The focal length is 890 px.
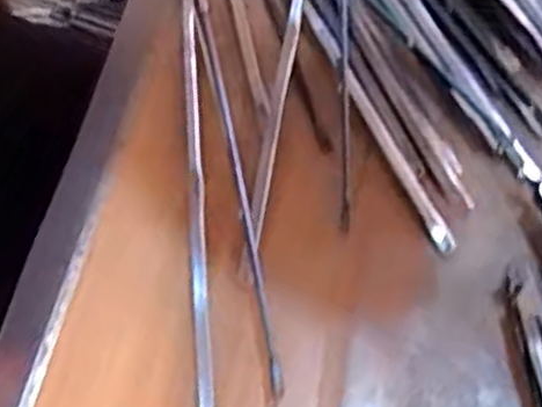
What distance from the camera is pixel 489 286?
0.277 m

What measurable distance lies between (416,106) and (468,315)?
7.6 cm

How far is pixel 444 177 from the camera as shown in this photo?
29.5cm

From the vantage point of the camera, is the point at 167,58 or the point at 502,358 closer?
the point at 502,358

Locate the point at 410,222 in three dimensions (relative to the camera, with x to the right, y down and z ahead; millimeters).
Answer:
(46, 6, 291)

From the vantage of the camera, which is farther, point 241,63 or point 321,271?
point 241,63

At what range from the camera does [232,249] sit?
0.283 metres

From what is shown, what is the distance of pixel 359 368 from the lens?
0.267 meters

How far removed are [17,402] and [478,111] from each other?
0.581 ft

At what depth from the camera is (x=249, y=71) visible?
12.44 inches

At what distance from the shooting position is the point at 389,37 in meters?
0.320

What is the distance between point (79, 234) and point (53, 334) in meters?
0.034

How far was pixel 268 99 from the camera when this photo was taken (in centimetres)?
31.1

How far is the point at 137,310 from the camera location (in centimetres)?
27.5

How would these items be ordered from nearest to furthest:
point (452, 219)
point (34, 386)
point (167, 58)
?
1. point (34, 386)
2. point (452, 219)
3. point (167, 58)

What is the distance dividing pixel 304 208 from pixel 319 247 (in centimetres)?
1.5

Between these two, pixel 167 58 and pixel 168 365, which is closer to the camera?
pixel 168 365

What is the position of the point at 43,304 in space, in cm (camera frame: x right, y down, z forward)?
(-7.0, 3.1, 27.5)

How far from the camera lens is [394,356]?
268 millimetres

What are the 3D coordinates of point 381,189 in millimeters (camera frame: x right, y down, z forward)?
(37, -5, 294)

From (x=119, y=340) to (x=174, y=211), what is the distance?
1.83 inches

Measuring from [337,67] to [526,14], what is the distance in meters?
0.074

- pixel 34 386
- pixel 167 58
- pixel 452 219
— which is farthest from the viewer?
pixel 167 58
